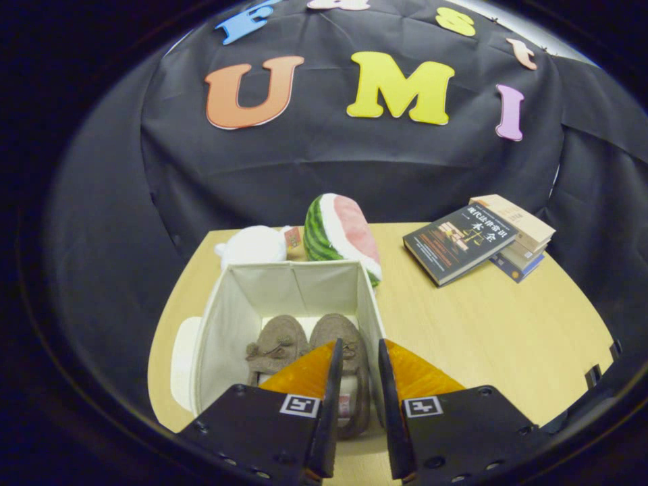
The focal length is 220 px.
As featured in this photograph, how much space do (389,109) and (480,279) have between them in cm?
64.9

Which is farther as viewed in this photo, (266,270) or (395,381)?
(266,270)

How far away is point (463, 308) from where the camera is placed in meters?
0.363

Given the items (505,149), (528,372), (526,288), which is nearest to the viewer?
(528,372)

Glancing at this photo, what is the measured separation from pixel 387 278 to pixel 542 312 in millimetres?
412

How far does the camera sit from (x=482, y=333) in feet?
0.969

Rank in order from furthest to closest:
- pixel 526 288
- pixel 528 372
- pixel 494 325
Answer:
pixel 526 288 > pixel 494 325 > pixel 528 372

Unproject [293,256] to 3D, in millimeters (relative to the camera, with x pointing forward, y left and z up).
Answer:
(530, 76, -38)

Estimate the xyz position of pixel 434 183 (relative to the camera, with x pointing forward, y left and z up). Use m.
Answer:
(0.703, -0.398, 0.257)

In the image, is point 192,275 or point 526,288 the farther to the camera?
point 192,275

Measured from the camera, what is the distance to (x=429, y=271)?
43.5 cm

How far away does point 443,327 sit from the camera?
33.1 centimetres

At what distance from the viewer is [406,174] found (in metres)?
0.689

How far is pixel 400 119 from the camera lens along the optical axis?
1.873ft

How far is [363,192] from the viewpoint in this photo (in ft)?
2.402

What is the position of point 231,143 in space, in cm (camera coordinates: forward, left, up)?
(60.9, 33.1, 37.4)

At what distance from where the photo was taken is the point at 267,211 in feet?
2.513

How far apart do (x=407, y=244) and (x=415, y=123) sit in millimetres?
477

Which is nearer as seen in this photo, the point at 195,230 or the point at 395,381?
the point at 395,381

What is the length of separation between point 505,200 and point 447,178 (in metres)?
0.242

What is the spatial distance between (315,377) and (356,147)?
0.707m

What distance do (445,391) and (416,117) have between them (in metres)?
0.787

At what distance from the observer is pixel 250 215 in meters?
0.772
